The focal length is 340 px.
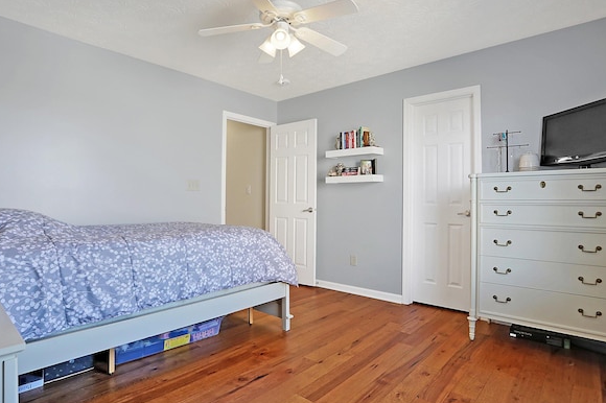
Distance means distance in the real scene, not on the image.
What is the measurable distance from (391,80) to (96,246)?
3059mm

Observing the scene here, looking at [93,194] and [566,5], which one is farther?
[93,194]

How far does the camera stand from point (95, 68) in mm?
2976

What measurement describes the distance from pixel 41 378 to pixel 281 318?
5.18 ft

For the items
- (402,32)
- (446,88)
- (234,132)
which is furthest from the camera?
(234,132)

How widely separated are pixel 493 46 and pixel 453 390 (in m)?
2.71

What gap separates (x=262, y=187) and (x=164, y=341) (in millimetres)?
2754

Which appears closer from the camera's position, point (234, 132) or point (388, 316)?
point (388, 316)

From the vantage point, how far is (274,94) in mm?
4300

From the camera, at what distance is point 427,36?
273 cm

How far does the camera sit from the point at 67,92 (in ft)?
9.27

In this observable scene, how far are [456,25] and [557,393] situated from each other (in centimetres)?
245

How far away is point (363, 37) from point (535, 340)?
8.60 ft

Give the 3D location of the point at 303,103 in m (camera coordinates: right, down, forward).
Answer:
(0.01, -1.23, 4.33)

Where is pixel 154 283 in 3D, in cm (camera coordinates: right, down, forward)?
(-81, 45, 188)

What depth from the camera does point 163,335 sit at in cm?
223

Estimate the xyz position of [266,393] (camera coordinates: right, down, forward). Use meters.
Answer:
(-0.19, 1.00, 1.78)

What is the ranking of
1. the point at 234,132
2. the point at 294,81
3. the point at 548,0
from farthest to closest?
the point at 234,132 → the point at 294,81 → the point at 548,0

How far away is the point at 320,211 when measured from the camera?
4133 mm

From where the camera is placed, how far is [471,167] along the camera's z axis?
308 centimetres

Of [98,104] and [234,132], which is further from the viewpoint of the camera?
[234,132]

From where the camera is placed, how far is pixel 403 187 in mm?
3453

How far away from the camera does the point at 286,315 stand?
8.66ft
